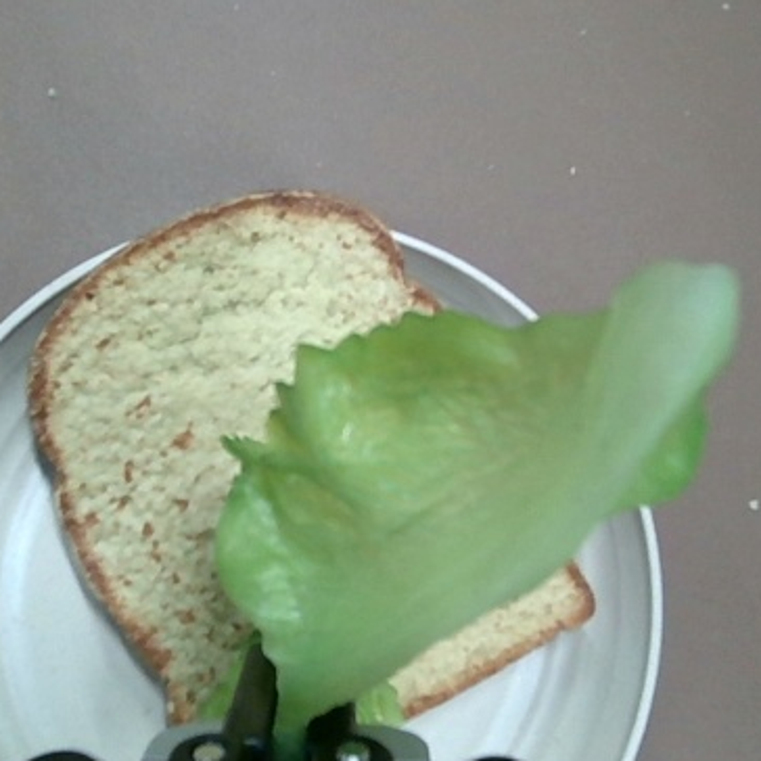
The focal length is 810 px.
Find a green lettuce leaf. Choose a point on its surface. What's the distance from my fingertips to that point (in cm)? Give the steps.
Where the fingertips would meet: at (305, 697), depth ≈ 16.4 cm
Green lettuce leaf: at (444, 452), depth ≈ 12.8 cm
Forward = object depth - fingertip depth = 12.8 - 16.4 = -3.6 cm
Right of the fingertips ≈ 2.4 cm
Down from the fingertips ≈ -5.2 cm
Distance = √(forward² + right² + down²) = √((-3.6)² + 2.4² + (-5.2)²) = 6.8 cm
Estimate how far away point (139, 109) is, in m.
0.246
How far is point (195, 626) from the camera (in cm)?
18.9
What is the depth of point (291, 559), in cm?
12.8
